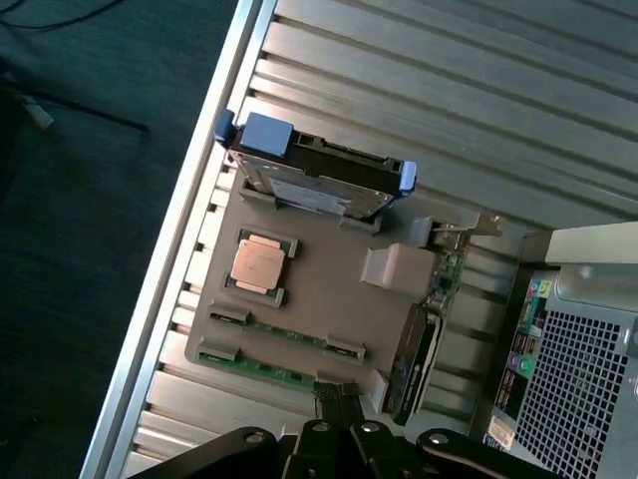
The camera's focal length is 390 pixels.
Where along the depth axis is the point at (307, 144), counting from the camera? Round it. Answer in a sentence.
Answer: Relative to the camera, the point at (307, 144) sits at a depth of 23 cm.
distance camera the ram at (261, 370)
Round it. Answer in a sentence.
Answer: The distance from the camera to the ram at (261, 370) comes out to 35 cm.
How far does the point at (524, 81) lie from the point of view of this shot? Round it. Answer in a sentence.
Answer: The range from the camera to the point at (524, 81) is 40 cm.
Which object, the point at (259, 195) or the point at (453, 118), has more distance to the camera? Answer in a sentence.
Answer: Between the point at (259, 195) and the point at (453, 118), the one lying at greater depth is the point at (453, 118).
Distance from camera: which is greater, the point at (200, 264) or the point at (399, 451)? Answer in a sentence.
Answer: Between the point at (200, 264) and the point at (399, 451), the more distant from the lens is the point at (200, 264).
